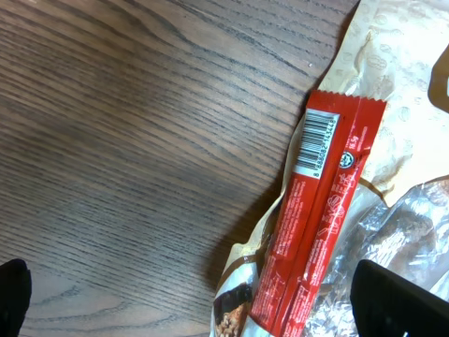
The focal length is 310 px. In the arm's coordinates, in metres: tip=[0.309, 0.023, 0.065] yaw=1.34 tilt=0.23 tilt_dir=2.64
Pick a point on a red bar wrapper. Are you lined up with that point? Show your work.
Red bar wrapper: pixel (342, 118)
Where the gripper would land: (177, 198)
Error right in the picture ≈ 0.079 m
Error up in the picture ≈ 0.046 m
Picture right, in the arm's axes = (cos(yaw), sin(yaw)) = (cos(1.34), sin(1.34)) = (0.229, 0.973)
Picture up, in the arm's axes = (-sin(yaw), cos(yaw)) = (-0.973, 0.229)
Move = error right × picture right + error up × picture up = 0.079 × (0.229, 0.973) + 0.046 × (-0.973, 0.229) = (-0.027, 0.087) m
Target = tip + move = (0.309, 0.023) + (-0.027, 0.087) = (0.282, 0.110) m
Length of the move = √((-0.027)² + 0.087²) = 0.091 m
Lined up (within 0.02 m)? 0.091 ≥ 0.02, so no
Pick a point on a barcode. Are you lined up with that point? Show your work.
Barcode: pixel (320, 121)
Where the gripper would land: (177, 198)
Error right in the picture ≈ 0.070 m
Error up in the picture ≈ 0.044 m
Picture right, in the arm's axes = (cos(yaw), sin(yaw)) = (cos(1.34), sin(1.34)) = (0.229, 0.973)
Picture up, in the arm's axes = (-sin(yaw), cos(yaw)) = (-0.973, 0.229)
Move = error right × picture right + error up × picture up = 0.070 × (0.229, 0.973) + 0.044 × (-0.973, 0.229) = (-0.027, 0.078) m
Target = tip + move = (0.309, 0.023) + (-0.027, 0.078) = (0.282, 0.101) m
Length of the move = √((-0.027)² + 0.078²) = 0.083 m
Lined up (within 0.02 m)? 0.083 ≥ 0.02, so no
